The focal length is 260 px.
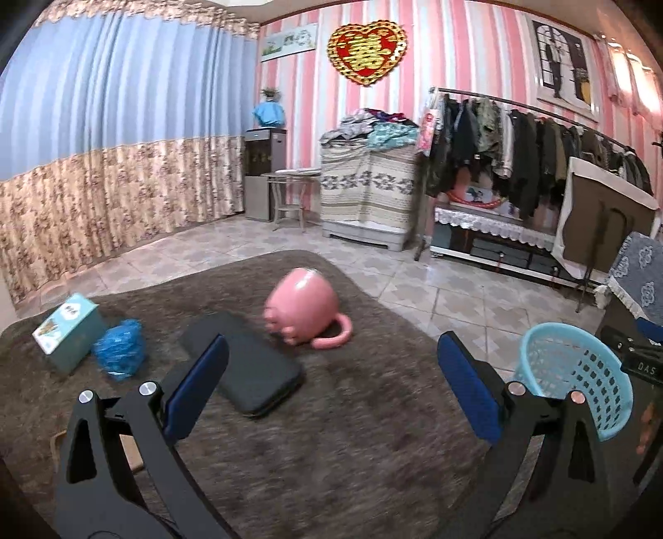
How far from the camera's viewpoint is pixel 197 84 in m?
1.85

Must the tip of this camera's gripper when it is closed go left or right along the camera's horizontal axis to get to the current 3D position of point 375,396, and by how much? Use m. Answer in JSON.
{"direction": "right", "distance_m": 0.044}

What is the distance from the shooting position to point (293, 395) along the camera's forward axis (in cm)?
22.3

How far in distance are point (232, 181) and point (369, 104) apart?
170.2 centimetres

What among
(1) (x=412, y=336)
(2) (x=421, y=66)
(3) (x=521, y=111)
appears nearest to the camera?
(1) (x=412, y=336)

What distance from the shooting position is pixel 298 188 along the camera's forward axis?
2.54m

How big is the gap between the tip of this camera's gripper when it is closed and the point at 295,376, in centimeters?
12.9

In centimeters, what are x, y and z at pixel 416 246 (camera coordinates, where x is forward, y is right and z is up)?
(214.4, 74.2, 15.5)

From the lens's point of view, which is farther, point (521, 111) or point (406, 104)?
point (406, 104)

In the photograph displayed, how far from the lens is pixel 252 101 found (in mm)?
2533

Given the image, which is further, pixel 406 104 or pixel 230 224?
pixel 230 224

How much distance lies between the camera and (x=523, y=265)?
1601 mm

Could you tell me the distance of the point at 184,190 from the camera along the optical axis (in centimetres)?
221.0

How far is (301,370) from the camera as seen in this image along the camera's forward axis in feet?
0.79

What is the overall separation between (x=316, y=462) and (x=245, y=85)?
331.0 centimetres

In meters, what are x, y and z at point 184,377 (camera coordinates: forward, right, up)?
(0.070, -0.049, -0.038)

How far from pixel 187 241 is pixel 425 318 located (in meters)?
2.06

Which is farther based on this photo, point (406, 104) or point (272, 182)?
point (272, 182)

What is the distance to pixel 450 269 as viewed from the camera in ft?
5.80

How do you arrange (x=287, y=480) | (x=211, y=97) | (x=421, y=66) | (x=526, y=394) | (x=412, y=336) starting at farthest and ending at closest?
(x=211, y=97) > (x=421, y=66) > (x=412, y=336) > (x=287, y=480) > (x=526, y=394)

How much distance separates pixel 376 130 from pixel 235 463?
205.9 centimetres

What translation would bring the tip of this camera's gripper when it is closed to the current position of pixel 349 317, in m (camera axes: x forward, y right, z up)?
(0.204, 0.025, -0.036)

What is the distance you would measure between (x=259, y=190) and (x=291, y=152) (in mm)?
553

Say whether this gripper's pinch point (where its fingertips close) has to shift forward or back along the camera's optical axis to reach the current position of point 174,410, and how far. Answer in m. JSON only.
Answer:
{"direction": "back", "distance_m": 0.074}

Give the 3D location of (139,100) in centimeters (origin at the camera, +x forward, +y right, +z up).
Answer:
(141.6, -168.4, 144.2)

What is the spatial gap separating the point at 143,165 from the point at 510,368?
115.89 inches

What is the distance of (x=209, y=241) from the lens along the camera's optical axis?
211.6 cm
